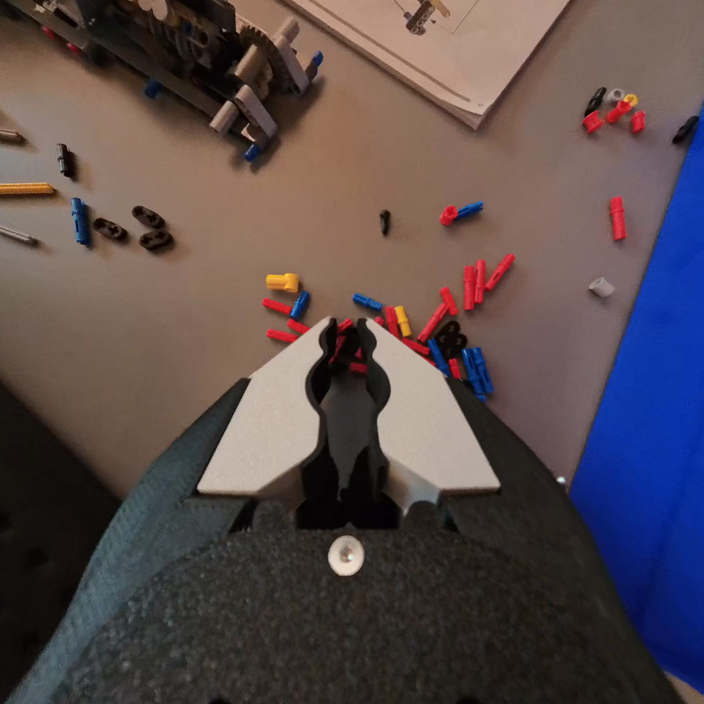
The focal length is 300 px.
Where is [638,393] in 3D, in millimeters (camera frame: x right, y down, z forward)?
(131, 19, 135)

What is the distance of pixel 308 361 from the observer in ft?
0.336

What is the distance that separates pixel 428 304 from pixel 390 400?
0.289 feet

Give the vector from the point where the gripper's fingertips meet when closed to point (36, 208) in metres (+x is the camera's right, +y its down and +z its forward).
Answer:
(-0.168, -0.062, 0.006)

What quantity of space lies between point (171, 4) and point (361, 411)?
0.688 ft

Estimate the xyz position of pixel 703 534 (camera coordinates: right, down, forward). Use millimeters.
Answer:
(108, 56, 91)

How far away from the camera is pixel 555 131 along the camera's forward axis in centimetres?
17.0

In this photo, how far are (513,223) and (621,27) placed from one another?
141 millimetres

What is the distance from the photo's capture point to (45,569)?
0.408 ft

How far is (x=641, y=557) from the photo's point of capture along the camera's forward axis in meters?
0.105

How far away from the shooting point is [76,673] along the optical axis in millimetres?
38

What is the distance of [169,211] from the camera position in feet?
0.526

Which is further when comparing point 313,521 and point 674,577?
point 313,521

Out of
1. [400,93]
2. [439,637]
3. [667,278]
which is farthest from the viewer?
[400,93]

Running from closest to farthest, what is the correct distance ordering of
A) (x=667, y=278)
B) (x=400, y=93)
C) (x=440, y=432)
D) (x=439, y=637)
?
1. (x=439, y=637)
2. (x=440, y=432)
3. (x=667, y=278)
4. (x=400, y=93)

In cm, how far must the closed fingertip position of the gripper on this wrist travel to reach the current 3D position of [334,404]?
4.3

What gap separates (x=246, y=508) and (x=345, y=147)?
0.182 m

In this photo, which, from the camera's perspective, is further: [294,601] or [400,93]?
[400,93]

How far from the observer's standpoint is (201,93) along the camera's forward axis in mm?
157

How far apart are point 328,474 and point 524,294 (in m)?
0.141

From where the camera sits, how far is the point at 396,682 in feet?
0.123

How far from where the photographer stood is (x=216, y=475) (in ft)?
0.219

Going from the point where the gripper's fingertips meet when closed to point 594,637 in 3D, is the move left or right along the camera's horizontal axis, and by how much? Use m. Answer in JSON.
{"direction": "right", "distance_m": 0.034}

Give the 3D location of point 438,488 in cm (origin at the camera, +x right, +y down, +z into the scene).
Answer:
(1.9, 2.9, 6.4)

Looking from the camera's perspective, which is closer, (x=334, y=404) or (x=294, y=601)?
(x=294, y=601)

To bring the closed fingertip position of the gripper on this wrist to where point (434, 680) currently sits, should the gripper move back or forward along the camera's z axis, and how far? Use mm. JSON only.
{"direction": "back", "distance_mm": 115}

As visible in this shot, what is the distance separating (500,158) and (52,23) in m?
0.252
